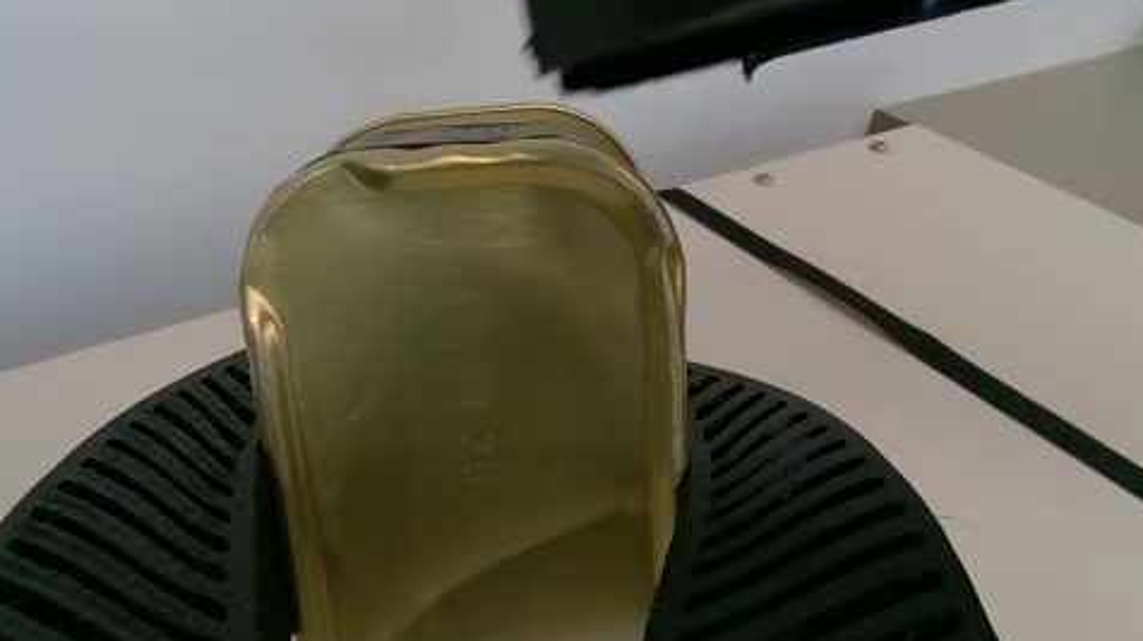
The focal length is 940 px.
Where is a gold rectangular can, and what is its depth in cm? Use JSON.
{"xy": [464, 284], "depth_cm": 10.0}
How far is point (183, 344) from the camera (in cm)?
43.1
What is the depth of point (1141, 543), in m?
0.401
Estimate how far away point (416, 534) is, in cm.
10.8
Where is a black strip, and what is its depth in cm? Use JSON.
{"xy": [923, 344], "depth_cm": 50.4}
